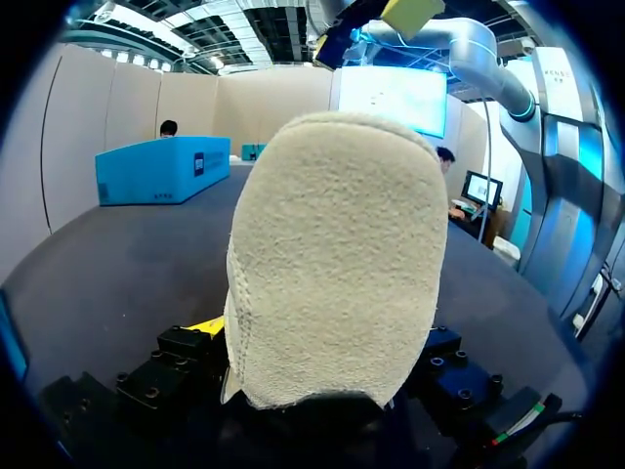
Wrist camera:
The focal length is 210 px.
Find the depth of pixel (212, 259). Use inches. 8.1
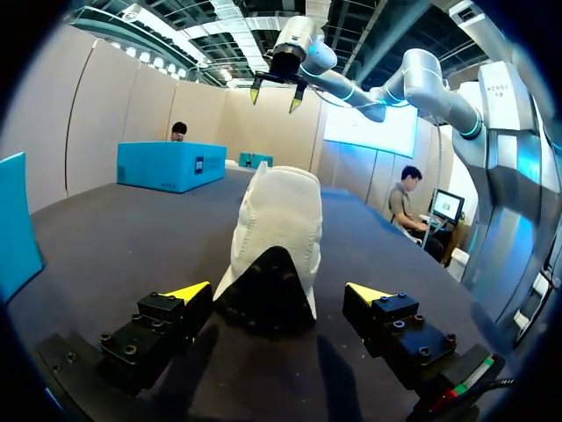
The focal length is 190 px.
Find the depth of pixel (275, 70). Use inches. 13.8
